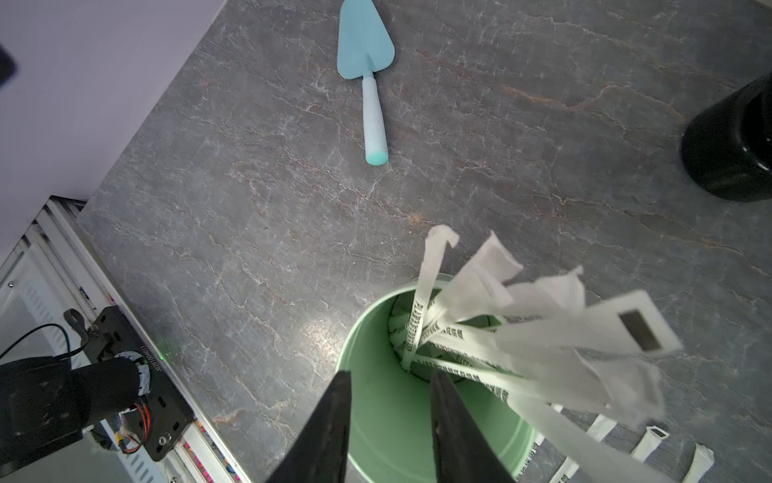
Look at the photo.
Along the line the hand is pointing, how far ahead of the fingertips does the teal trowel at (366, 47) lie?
About 32.6 centimeters

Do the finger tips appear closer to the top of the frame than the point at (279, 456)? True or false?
True

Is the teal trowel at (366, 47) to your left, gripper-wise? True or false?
True

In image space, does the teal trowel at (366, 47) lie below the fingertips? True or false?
False

